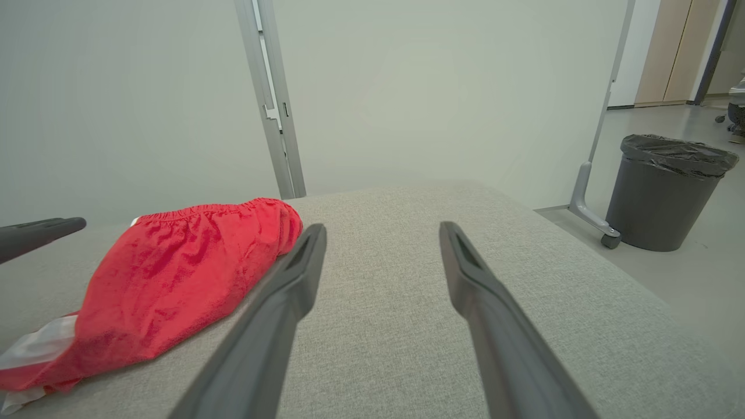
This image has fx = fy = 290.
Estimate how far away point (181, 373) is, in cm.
22.5
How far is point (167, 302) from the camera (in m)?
0.255
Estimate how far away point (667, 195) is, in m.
0.801
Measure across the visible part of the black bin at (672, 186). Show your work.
Actual span ≈ 35.5 cm
Edges: (659, 251), (682, 140)
Span in pixels = √((682 - 659)² + (251 - 140)²) = 113 px
